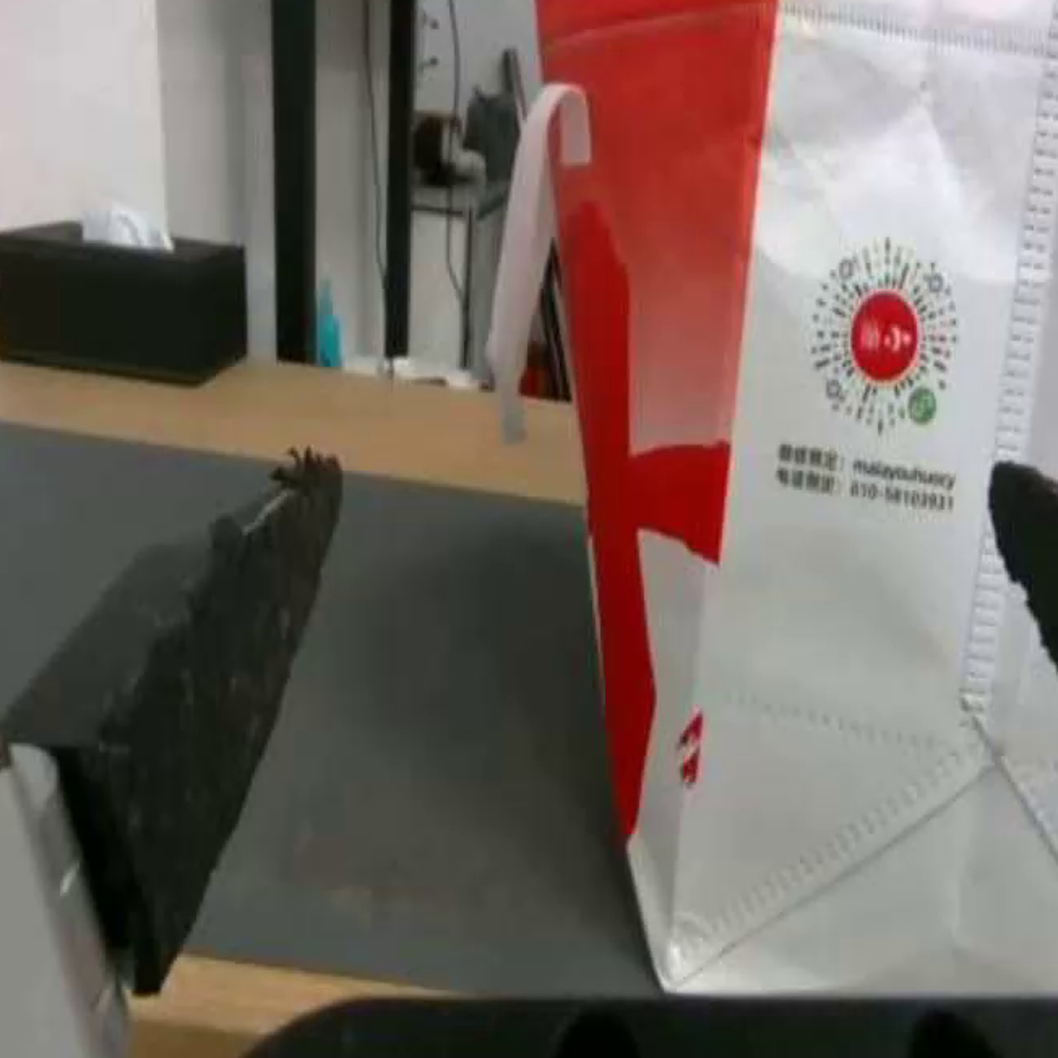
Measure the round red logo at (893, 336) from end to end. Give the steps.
Physical size: about 2.2 cm
Edges: (851, 336), (920, 336)
Size in pixels = 920 - 851 = 69 px
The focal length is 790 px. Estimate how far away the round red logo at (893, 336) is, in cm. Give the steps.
Depth = focal length * physical size / size in pixels = 790 * 2.2 / 69 = 25.2 cm
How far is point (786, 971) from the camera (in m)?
0.285
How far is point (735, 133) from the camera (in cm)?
24.0
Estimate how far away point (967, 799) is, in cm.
26.6
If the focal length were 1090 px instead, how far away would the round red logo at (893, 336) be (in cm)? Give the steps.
Depth = focal length * physical size / size in pixels = 1090 * 2.2 / 69 = 34.8 cm
